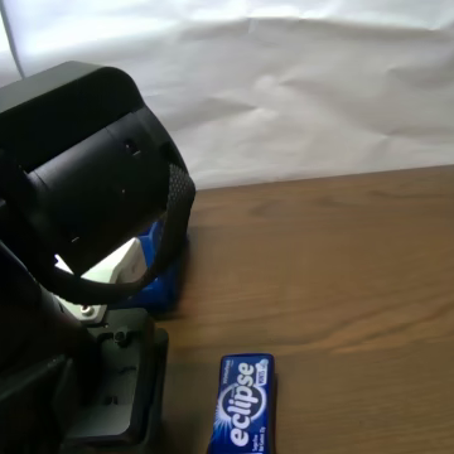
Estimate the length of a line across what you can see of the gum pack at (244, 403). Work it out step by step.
True size ~ 3.6 cm
Opposite edges: (217, 403), (274, 403)
Apparent size = 274 - 217 = 57 px
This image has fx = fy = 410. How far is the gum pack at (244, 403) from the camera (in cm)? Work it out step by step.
Depth = focal length * true size / apparent size = 410 * 3.6 / 57 = 25.9 cm
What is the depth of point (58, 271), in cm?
14.8
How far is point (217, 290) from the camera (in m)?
0.409
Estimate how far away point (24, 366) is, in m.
0.160
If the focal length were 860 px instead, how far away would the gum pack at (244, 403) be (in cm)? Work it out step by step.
Depth = focal length * true size / apparent size = 860 * 3.6 / 57 = 54.3 cm
